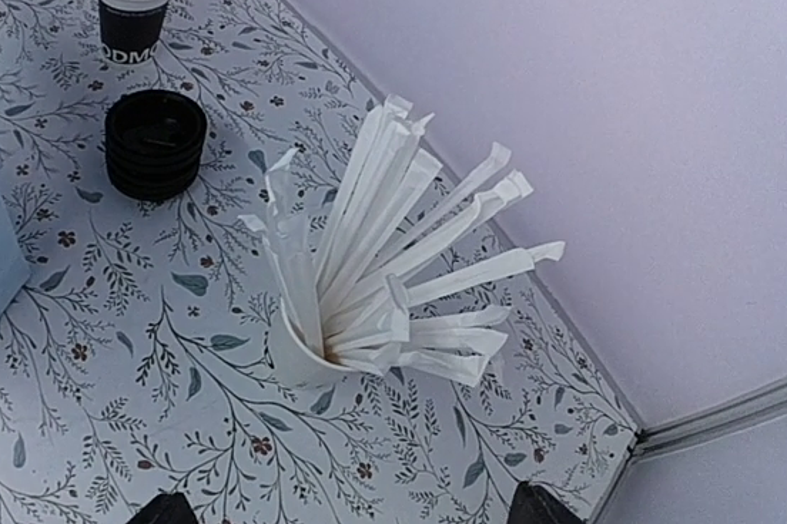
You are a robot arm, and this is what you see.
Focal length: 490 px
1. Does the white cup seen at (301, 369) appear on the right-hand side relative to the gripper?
No
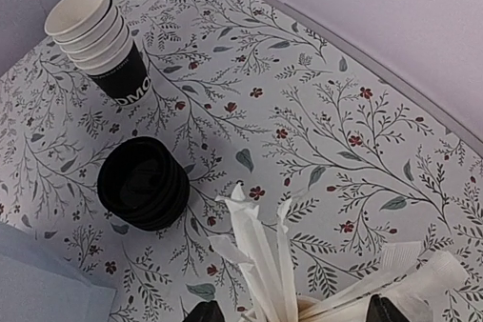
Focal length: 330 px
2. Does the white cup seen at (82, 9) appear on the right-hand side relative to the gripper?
No
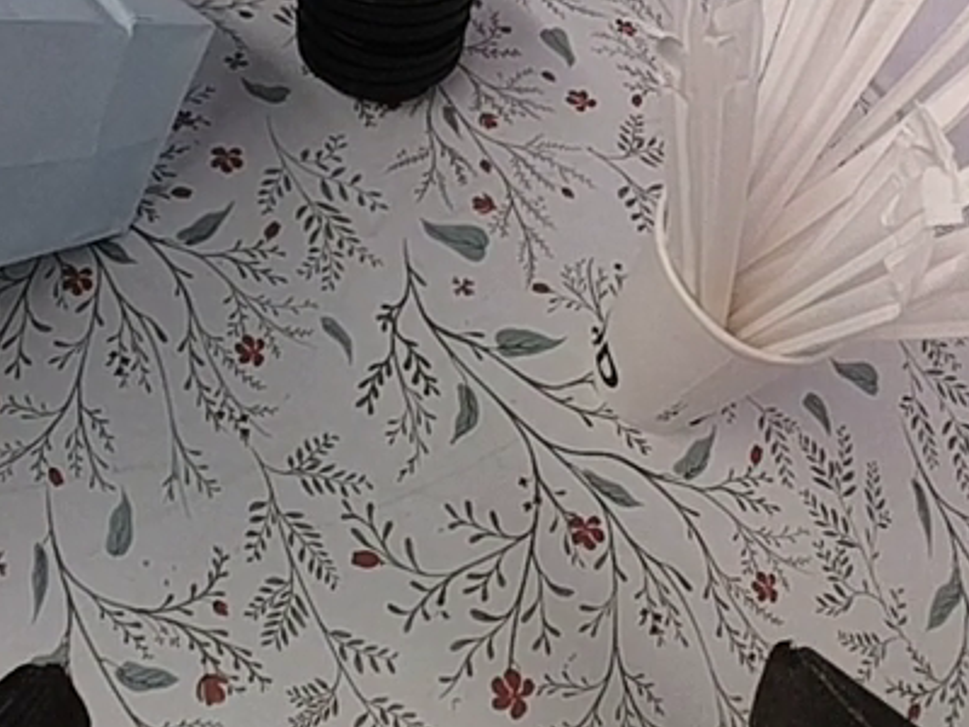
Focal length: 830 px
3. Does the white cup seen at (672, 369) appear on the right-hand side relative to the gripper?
Yes
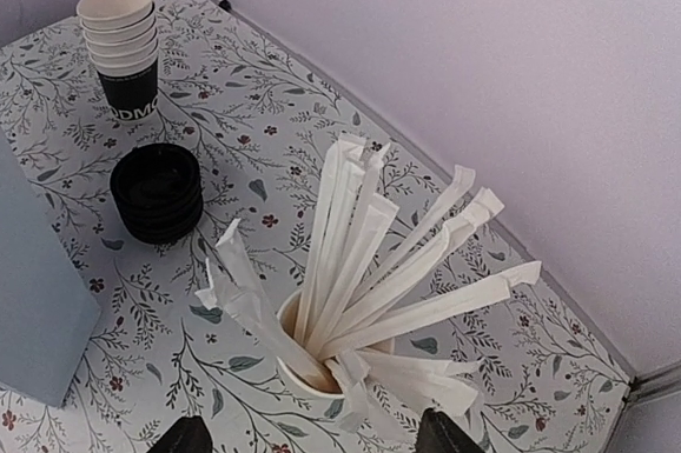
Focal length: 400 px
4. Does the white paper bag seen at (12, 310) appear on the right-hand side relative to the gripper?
No
